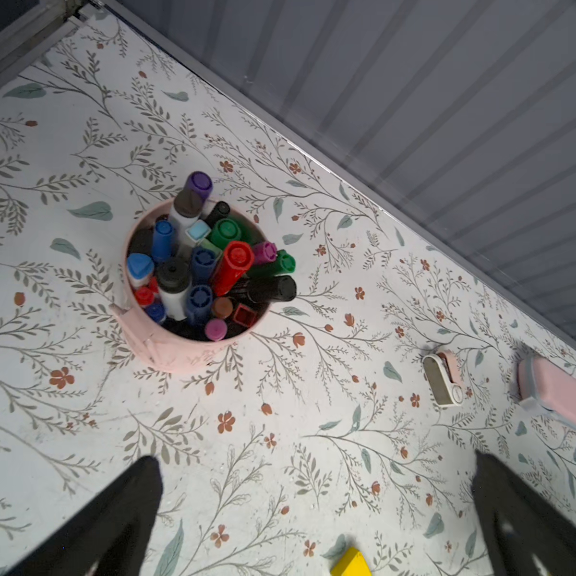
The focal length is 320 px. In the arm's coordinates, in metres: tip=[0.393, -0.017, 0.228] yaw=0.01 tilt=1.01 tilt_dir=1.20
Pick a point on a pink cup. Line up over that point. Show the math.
Pink cup: at (156, 342)
Going straight down, the gripper lands at: (181, 455)
Error right in the picture ≈ -0.039 m
Error up in the picture ≈ 0.059 m
Picture right, in the arm's axes = (cos(yaw), sin(yaw)) = (cos(0.01), sin(0.01)) = (1.000, 0.010)
Picture up, in the arm's axes = (-sin(yaw), cos(yaw)) = (-0.010, 1.000)
Move = error right · picture right + error up · picture up = -0.039 · (1.000, 0.010) + 0.059 · (-0.010, 1.000) = (-0.040, 0.059) m
New position = tip + move = (0.393, -0.017) + (-0.040, 0.059) = (0.353, 0.042) m
Distance to move = √((-0.040)² + 0.059²) = 0.071 m
Lined up before the move (within 0.02 m)? 0.071 ≥ 0.02, so no
